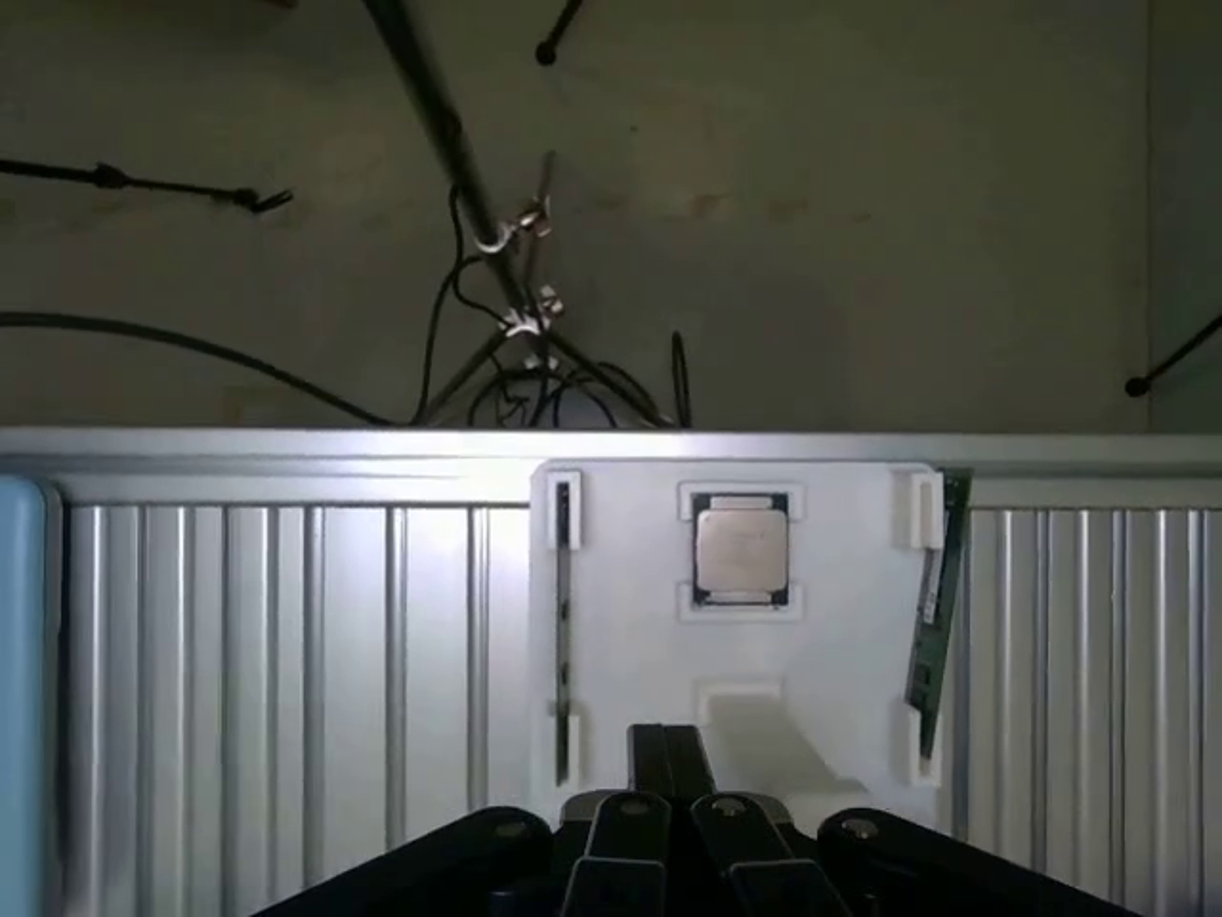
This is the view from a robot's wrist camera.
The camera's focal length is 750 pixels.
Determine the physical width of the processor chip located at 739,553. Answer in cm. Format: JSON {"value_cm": 4.3}
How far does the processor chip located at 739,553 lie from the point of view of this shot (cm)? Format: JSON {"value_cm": 34.6}
